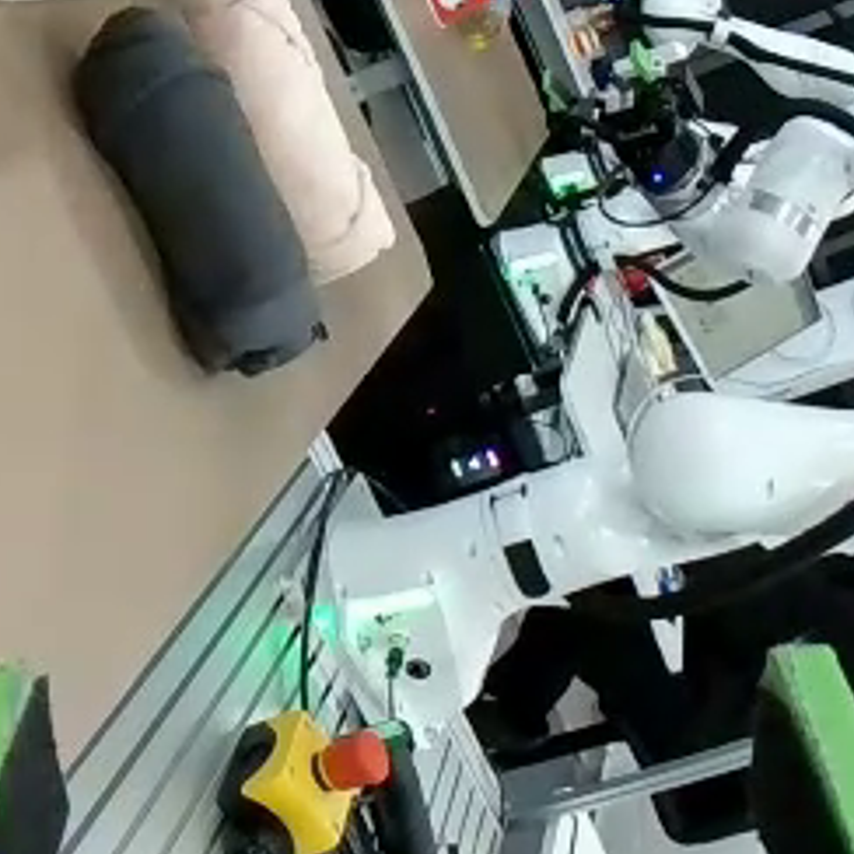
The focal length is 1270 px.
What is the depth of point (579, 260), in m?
2.438
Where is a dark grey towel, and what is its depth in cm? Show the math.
Location: (162, 110)
Edge pixels: (116, 16), (278, 365)
Apparent size = sqrt((278 - 116)**2 + (365 - 16)**2) = 385 px
Actual size ~ 21.2 cm
Depth = focal length * actual size / apparent size = 1270 * 21.2 / 385 = 69.9 cm
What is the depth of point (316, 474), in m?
1.149
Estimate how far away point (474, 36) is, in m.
2.455
